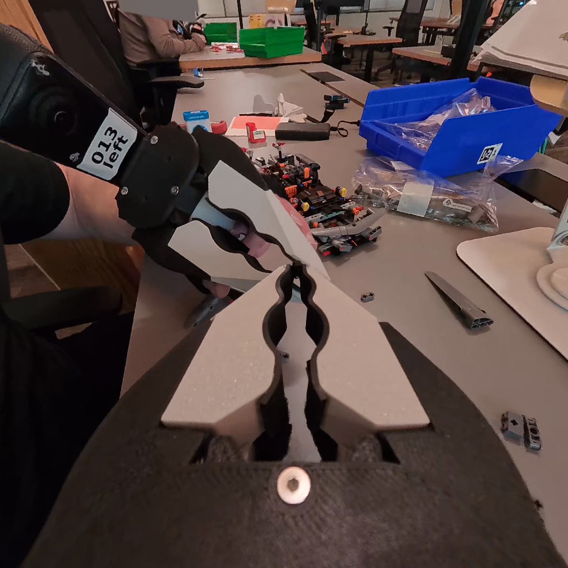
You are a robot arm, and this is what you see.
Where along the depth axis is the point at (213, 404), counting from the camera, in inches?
2.6
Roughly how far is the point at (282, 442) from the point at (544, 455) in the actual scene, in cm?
18.8
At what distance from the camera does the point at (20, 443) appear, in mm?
228
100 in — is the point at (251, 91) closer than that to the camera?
Yes
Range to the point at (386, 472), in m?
0.049
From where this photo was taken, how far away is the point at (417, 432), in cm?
6.0
